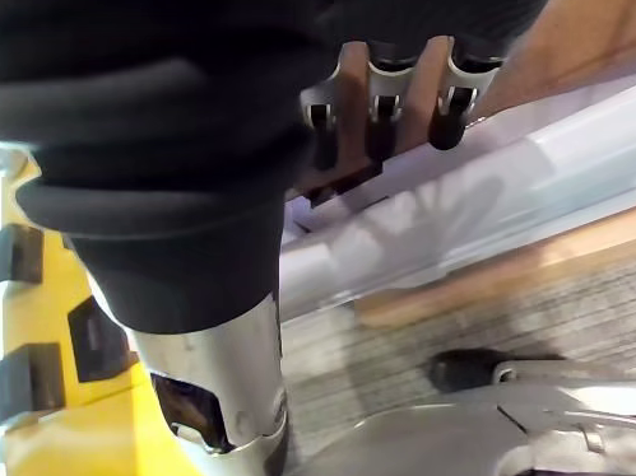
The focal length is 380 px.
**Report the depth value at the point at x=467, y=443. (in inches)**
About 4.0 in.

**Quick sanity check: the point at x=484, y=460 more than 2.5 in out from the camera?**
Yes.

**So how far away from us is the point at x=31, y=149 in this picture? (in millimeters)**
About 53 mm.

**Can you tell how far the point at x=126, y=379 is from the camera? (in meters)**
About 0.523 m.

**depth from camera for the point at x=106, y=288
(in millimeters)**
About 71 mm.

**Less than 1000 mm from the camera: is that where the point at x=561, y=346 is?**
Yes.

